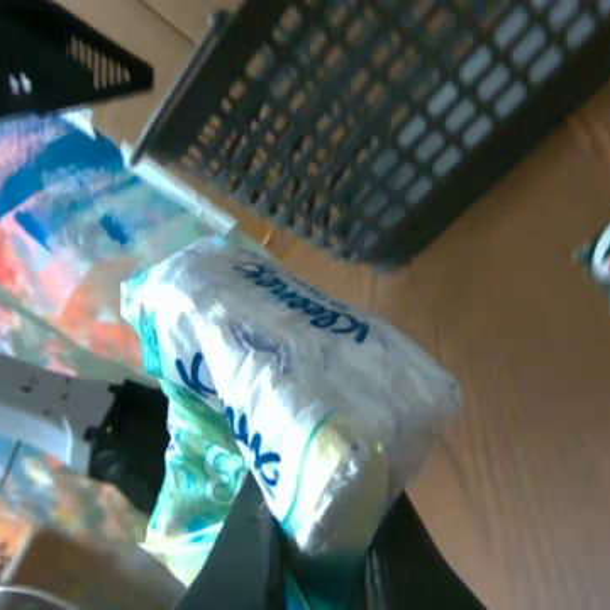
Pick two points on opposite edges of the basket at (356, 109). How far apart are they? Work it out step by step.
Physical size ≈ 35.3 cm
Edge pixels: (144, 133), (548, 133)
Size in the image = 548 − 144 = 404 px
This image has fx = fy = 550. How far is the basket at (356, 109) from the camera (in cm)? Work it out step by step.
Depth = focal length × physical size ÷ size in the image = 550 × 35.3 ÷ 404 = 48.1 cm
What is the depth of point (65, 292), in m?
1.092
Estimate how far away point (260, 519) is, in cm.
7.2
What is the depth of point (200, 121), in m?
0.467
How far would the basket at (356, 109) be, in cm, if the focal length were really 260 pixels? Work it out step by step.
Depth = focal length × physical size ÷ size in the image = 260 × 35.3 ÷ 404 = 22.7 cm
